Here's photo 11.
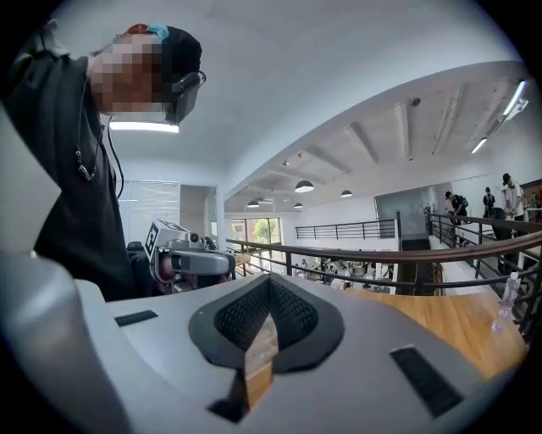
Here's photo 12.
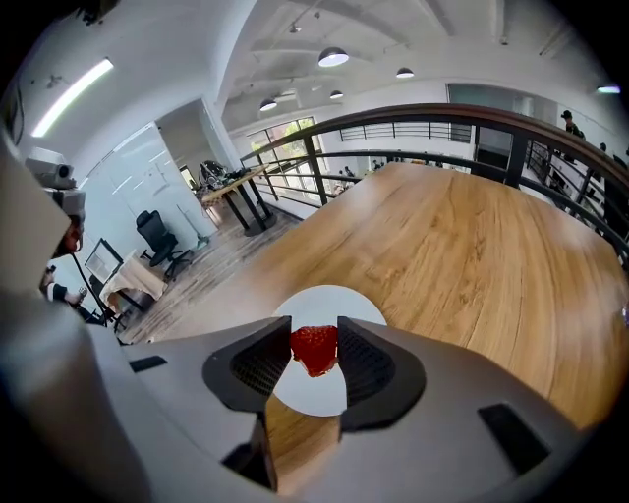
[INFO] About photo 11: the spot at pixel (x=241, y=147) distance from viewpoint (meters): 2.13
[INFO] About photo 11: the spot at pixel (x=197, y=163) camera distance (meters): 2.43
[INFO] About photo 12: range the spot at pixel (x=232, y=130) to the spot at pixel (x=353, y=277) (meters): 5.37
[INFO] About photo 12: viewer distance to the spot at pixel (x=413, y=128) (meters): 3.34
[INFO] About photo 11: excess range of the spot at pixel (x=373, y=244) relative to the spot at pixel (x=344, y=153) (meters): 0.82
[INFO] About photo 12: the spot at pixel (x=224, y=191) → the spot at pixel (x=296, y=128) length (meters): 5.64
